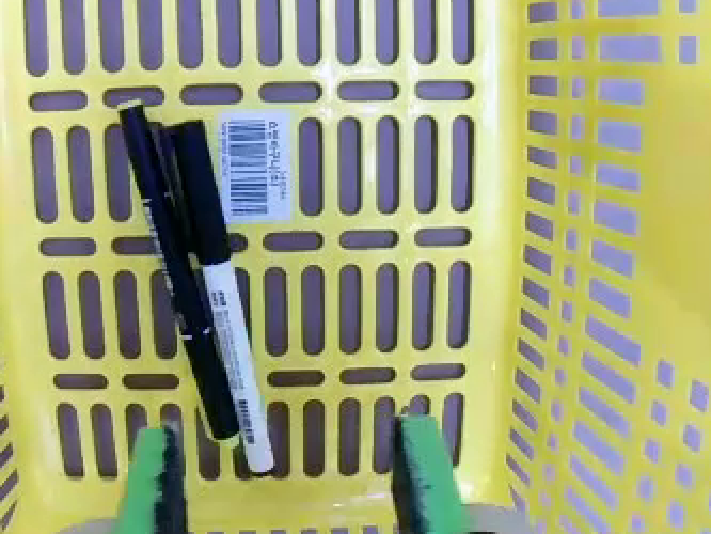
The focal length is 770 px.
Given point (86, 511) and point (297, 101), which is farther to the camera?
point (86, 511)

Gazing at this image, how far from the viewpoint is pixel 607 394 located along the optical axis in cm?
22.3

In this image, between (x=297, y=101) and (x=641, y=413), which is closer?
(x=641, y=413)

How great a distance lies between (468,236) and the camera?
28.8cm

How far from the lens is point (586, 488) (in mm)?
237

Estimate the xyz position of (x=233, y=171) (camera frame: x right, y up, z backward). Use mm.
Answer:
(-42, 33, -267)

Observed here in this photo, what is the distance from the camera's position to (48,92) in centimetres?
25.3

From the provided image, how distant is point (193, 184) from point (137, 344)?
0.068 metres

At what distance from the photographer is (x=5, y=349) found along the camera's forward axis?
0.870 feet

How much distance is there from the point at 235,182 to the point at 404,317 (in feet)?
0.265

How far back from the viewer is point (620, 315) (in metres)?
0.216

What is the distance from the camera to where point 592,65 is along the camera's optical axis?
0.718 ft

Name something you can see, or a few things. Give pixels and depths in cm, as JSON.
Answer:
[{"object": "black pen", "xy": [146, 193], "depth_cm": 25.2}, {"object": "white marker", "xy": [240, 374], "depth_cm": 27.4}]

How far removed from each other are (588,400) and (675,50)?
0.112 m

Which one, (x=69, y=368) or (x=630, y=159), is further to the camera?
(x=69, y=368)

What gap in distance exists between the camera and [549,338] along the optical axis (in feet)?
0.856

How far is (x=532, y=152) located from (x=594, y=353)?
7.5 cm

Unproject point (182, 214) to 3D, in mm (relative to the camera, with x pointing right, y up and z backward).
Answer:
(-60, 18, -262)
